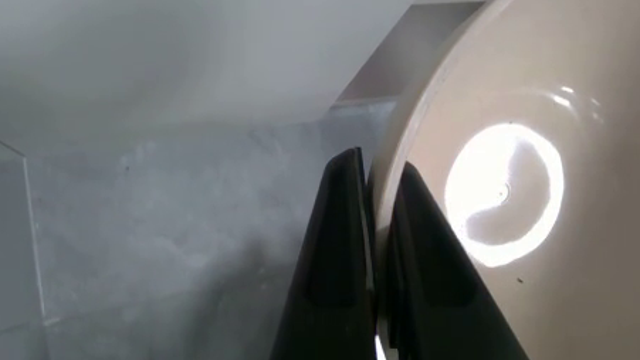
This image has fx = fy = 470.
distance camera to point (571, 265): 17.2 centimetres.
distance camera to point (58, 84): 39.6 centimetres.
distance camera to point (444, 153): 15.9 centimetres.
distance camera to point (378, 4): 37.2 centimetres.
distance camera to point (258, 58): 43.2 centimetres.
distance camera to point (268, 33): 38.1 centimetres.
